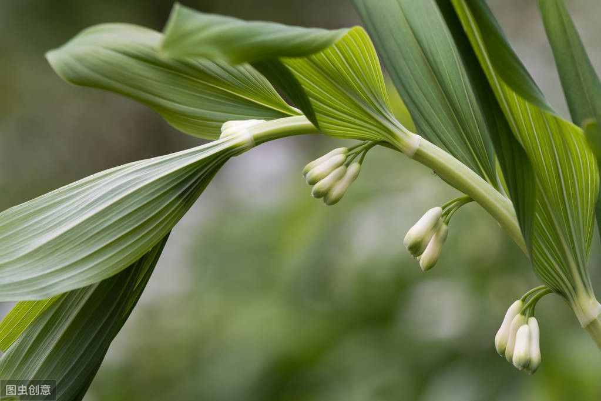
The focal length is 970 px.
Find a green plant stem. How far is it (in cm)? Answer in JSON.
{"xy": [426, 159], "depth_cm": 23.5}
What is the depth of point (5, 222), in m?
0.24
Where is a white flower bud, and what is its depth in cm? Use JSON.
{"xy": [534, 346], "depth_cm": 22.9}
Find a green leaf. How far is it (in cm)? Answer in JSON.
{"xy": [306, 77], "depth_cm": 23.3}
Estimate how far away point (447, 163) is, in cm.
23.4
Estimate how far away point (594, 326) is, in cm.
23.6
